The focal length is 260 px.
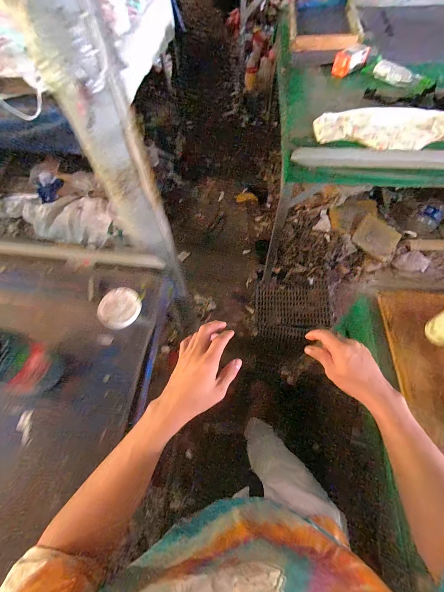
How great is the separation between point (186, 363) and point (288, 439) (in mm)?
1105

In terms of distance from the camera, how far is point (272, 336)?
1525mm

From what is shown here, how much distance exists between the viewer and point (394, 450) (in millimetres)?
373

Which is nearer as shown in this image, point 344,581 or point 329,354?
point 344,581

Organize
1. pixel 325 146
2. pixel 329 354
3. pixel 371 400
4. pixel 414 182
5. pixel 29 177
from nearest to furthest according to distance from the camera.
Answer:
pixel 371 400 < pixel 329 354 < pixel 325 146 < pixel 414 182 < pixel 29 177

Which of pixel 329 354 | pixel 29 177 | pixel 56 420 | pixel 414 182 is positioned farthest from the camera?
pixel 29 177

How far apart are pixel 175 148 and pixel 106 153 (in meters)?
1.889

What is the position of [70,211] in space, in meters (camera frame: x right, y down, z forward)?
(-1.024, -0.568, 1.785)

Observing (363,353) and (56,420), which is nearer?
(363,353)

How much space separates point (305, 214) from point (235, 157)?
909mm

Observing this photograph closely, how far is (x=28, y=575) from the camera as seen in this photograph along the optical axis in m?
0.276

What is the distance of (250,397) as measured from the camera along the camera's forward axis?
137.6 centimetres

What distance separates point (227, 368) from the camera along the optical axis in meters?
0.402

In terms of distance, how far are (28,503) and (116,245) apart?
1.456 metres

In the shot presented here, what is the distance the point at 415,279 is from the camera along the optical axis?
1616 millimetres

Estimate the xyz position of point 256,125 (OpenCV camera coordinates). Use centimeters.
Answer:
(30.3, -148.6, 230.7)

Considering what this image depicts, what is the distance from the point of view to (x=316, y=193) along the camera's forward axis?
168.5cm

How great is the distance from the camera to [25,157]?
1.695 meters

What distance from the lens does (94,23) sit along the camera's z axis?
37.3 cm

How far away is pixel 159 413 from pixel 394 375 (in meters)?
0.500

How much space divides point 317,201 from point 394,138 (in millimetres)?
875

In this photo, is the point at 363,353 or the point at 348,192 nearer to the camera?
the point at 363,353

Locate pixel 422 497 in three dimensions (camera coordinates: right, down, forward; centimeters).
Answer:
(25.8, 25.9, 34.0)
